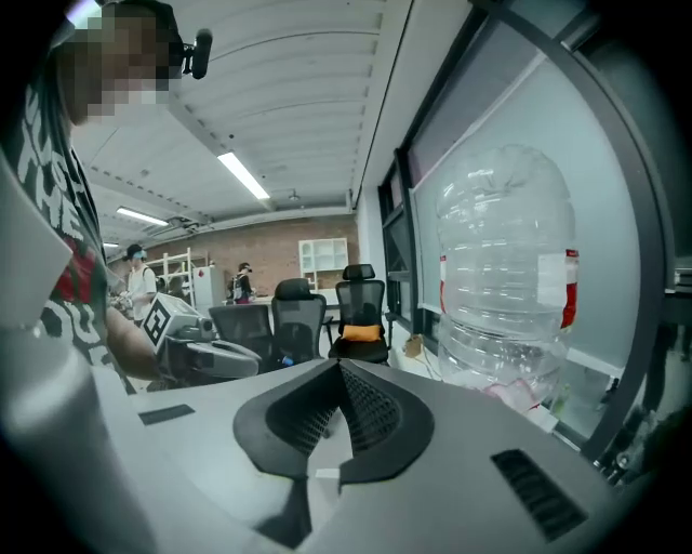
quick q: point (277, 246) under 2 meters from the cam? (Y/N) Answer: N
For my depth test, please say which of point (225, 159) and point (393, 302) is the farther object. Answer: Point (393, 302), it's more distant.
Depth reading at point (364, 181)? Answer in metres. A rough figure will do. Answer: Somewhere near 2.3 meters.
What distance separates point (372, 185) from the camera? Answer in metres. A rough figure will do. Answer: Roughly 2.5 meters from the viewpoint.
